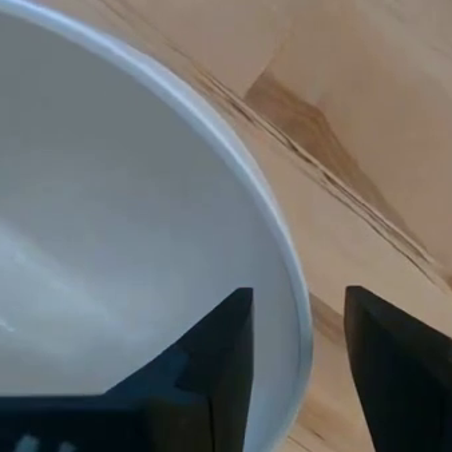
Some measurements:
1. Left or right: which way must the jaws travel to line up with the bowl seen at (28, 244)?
Left.
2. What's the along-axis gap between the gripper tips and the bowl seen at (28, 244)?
About 4.4 centimeters.
